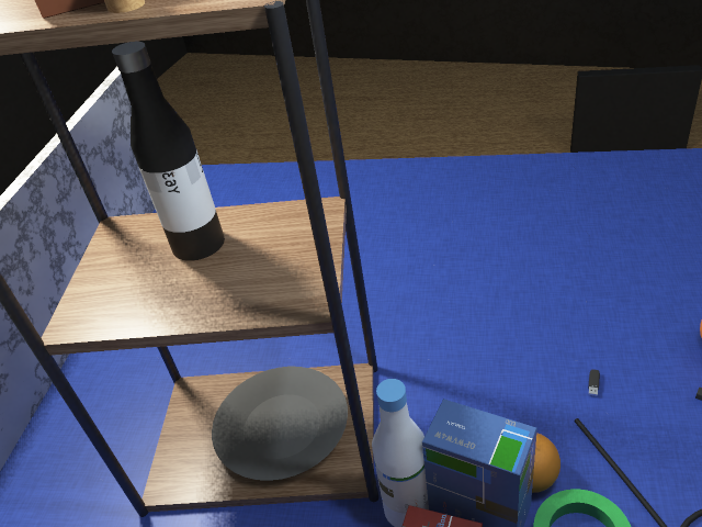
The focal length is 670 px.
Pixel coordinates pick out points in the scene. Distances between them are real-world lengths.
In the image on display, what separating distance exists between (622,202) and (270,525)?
2.792 feet

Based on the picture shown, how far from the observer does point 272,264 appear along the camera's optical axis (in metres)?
0.73

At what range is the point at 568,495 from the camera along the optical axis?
0.79 m

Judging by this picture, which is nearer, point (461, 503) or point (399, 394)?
point (399, 394)

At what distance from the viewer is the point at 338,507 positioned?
33.49 inches

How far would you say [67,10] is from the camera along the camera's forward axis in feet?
1.61

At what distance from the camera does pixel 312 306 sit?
2.199 ft

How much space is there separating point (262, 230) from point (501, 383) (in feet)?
1.39

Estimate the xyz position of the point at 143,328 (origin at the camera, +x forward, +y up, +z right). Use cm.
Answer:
(67.9, -6.5, -20.6)

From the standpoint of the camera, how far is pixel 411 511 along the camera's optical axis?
76.6 cm

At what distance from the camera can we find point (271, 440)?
91.9 centimetres

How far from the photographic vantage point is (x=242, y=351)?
3.541 ft

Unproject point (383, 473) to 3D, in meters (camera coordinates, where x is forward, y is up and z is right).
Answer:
(0.749, -0.234, 0.036)

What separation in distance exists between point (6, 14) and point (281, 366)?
25.80 inches

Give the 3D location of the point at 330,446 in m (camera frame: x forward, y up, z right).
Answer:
(0.883, -0.239, -0.026)

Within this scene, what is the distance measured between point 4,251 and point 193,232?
0.41 meters

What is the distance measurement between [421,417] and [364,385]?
96 mm

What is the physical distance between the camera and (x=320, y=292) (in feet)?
2.25

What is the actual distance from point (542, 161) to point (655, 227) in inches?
11.40

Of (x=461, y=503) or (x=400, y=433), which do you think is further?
(x=461, y=503)
